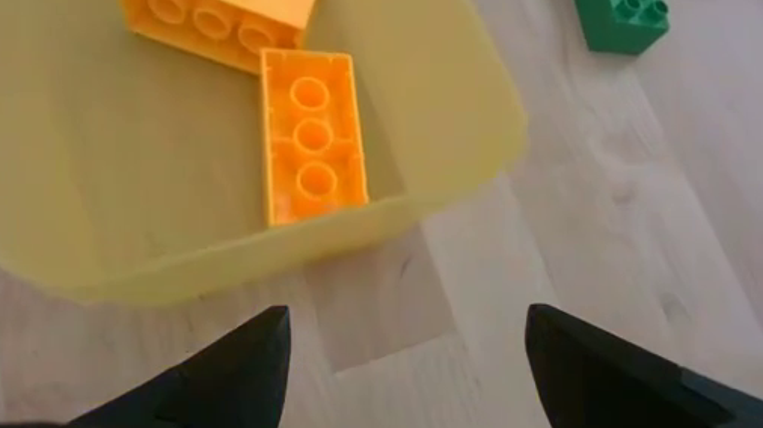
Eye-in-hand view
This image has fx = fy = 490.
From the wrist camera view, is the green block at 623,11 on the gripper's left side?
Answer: No
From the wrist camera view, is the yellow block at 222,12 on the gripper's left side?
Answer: Yes
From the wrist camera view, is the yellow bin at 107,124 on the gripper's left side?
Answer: Yes
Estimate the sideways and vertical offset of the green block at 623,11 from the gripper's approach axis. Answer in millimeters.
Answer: right by 110 / up by 77
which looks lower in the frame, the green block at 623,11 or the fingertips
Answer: The fingertips
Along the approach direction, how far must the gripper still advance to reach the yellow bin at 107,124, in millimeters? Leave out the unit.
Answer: 73
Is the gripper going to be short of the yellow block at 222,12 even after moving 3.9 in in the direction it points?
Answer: No
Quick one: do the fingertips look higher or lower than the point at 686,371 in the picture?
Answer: Higher
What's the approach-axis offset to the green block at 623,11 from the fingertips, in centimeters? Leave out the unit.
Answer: 14.8
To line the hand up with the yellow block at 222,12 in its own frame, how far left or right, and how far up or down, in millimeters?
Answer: left by 55 / up by 70
